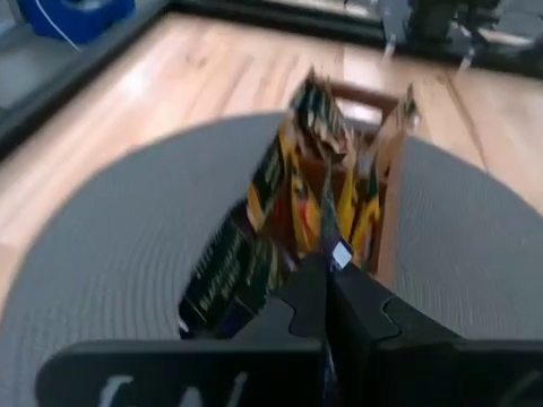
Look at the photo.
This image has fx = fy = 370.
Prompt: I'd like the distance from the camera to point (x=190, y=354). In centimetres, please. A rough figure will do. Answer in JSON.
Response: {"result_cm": 3}

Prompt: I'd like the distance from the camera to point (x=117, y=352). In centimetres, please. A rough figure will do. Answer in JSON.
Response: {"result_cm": 3}

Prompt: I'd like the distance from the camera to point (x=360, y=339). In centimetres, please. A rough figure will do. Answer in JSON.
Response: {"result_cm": 7}

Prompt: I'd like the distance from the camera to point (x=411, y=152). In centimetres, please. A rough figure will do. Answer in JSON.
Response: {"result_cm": 33}

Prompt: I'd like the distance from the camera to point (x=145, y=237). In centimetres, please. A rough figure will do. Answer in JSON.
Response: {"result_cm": 24}

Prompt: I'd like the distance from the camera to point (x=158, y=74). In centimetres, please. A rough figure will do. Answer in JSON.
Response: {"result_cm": 39}

